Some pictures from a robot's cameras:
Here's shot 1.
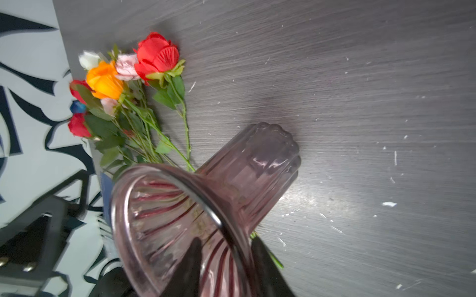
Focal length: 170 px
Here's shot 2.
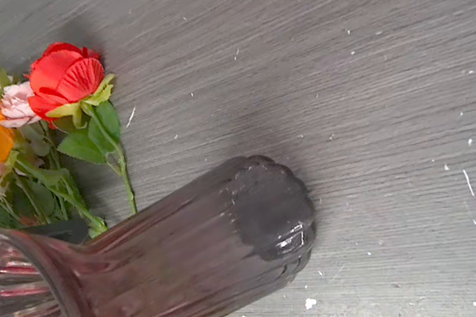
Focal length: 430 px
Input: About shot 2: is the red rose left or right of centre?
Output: left
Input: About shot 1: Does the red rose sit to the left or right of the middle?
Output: left
